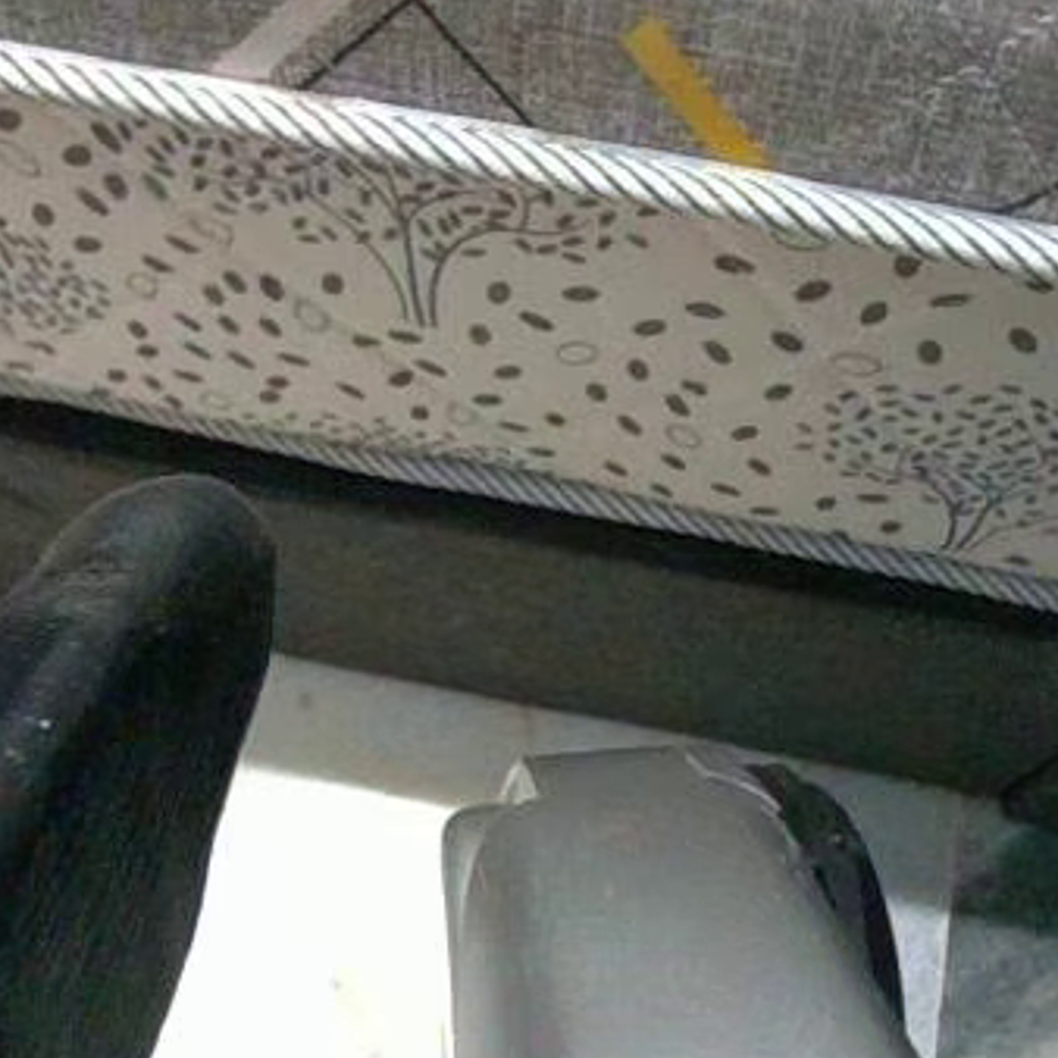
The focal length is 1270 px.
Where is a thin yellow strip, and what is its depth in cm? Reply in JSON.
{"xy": [652, 45], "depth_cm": 21.8}
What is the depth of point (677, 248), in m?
0.246
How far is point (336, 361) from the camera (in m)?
0.312
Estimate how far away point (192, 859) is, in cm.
8.4
